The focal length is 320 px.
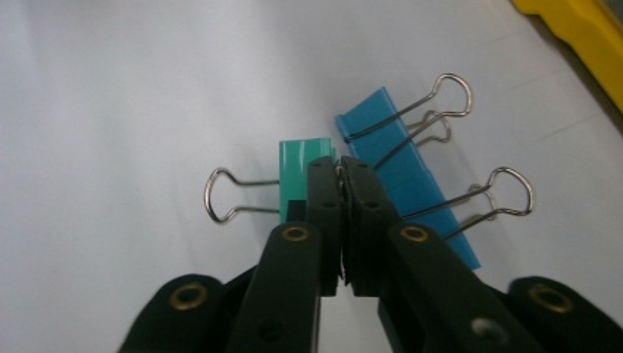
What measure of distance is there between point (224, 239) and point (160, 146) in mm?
51

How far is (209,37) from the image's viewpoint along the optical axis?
163mm

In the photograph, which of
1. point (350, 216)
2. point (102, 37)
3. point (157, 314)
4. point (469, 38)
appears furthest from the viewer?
point (469, 38)

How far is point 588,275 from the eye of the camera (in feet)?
0.474

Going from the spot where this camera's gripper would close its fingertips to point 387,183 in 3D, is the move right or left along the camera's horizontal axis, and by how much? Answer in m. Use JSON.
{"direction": "right", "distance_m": 0.024}

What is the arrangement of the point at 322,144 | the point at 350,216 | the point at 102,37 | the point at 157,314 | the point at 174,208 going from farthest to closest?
1. the point at 102,37
2. the point at 174,208
3. the point at 322,144
4. the point at 350,216
5. the point at 157,314

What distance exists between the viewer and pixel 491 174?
0.154 metres

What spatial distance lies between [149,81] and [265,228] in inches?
3.57

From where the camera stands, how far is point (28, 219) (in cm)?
13.0

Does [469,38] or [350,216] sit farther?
[469,38]

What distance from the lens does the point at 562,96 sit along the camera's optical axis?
17.3 cm

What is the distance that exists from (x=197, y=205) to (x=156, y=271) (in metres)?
0.031

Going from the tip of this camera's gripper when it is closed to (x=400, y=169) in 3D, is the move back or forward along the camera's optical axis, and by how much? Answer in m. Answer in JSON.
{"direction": "forward", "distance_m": 0.021}

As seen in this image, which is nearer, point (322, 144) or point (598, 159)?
point (322, 144)

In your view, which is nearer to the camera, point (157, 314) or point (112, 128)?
point (157, 314)

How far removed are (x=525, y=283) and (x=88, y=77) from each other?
18.4cm

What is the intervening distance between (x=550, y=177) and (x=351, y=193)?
0.418ft

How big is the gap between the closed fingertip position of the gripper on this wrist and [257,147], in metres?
0.053

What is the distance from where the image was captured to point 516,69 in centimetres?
17.6

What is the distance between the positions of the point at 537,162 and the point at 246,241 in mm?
148

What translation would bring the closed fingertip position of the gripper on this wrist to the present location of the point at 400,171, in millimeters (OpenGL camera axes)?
(29, 9, -21)

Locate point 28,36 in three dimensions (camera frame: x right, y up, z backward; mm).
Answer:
(-137, 68, -154)

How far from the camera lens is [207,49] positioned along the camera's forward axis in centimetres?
16.1

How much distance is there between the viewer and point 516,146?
162 mm

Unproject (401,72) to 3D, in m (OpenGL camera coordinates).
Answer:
(0.048, 0.055, -0.168)

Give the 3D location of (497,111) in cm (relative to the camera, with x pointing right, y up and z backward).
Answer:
(9.8, 3.4, -16.7)

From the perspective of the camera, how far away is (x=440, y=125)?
0.161 meters
